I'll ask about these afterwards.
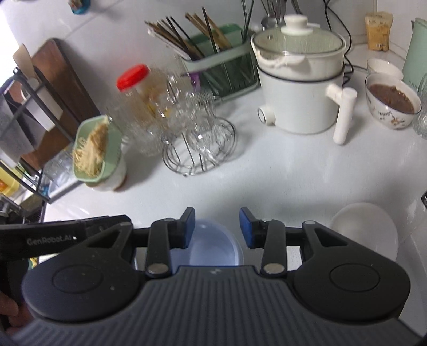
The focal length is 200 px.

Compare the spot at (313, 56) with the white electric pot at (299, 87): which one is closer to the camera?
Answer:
the spot at (313, 56)
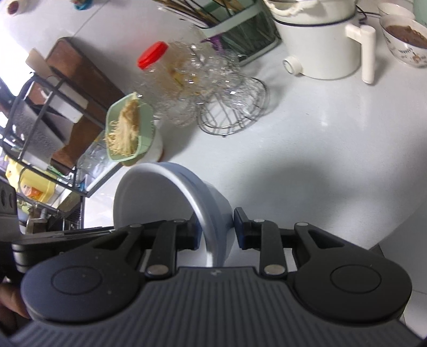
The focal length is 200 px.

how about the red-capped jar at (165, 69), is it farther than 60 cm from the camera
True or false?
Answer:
false
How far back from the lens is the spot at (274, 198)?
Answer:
28.8 cm
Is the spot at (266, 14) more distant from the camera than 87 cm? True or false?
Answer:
false
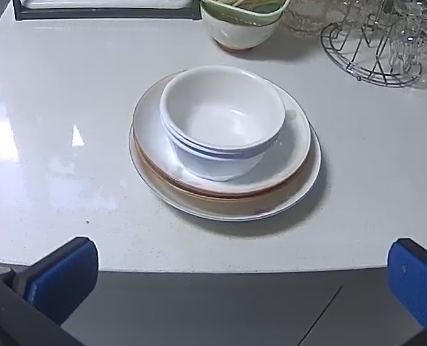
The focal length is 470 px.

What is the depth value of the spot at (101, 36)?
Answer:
65.1 cm
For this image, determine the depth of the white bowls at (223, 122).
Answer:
49.6 cm
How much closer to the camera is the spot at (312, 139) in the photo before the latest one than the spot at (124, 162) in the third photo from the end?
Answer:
11.1 cm
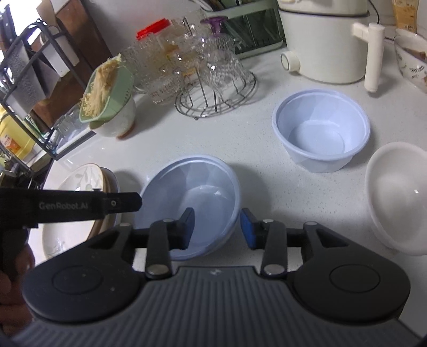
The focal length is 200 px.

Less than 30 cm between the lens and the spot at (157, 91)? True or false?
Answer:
false
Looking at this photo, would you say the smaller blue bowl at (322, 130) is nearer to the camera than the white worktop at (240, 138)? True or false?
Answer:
true
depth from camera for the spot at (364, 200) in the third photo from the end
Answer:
21.4 cm
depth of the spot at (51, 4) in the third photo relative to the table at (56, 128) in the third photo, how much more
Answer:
14.4 cm
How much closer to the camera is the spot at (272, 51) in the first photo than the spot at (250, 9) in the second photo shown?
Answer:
7.1 cm
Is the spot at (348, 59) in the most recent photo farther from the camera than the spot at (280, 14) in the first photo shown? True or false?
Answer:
false
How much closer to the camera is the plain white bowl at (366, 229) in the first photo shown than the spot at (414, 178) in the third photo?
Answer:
30.4 cm
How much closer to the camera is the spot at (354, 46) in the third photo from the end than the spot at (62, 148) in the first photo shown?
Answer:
24.2 cm
